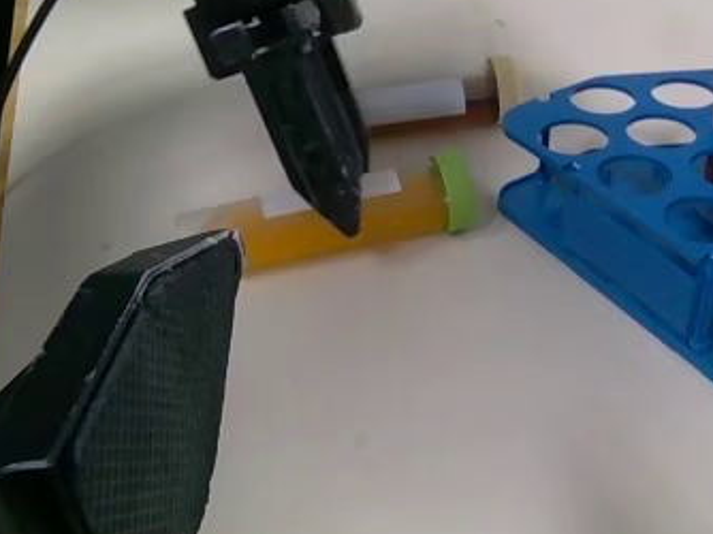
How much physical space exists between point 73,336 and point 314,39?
260 millimetres

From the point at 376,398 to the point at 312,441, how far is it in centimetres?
2.8

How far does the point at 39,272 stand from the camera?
37.8 centimetres

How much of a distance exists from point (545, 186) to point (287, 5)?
13.2 centimetres

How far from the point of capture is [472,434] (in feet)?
0.95

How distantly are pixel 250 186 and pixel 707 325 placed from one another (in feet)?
0.74

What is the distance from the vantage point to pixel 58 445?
64 mm

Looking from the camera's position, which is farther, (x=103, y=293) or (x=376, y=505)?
(x=376, y=505)

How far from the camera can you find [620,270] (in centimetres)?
32.7

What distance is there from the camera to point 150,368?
7.7cm

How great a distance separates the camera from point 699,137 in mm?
345

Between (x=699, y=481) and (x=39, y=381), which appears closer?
(x=39, y=381)

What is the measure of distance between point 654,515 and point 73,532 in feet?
0.75

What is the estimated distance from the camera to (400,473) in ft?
0.92

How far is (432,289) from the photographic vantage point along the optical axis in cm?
34.7

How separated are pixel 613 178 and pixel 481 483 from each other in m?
0.14

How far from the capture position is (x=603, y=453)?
0.910ft

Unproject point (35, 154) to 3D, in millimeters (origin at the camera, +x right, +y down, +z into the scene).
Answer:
(-167, -59, 459)

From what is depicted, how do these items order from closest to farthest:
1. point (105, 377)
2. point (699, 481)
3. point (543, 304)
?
point (105, 377)
point (699, 481)
point (543, 304)

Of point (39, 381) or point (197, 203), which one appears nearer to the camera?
point (39, 381)

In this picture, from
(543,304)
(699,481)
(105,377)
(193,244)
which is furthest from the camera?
(543,304)

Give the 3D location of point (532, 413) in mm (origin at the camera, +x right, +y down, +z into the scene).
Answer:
(62, 51, 294)

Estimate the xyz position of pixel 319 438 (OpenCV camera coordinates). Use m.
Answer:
(-0.012, 0.058, 0.294)
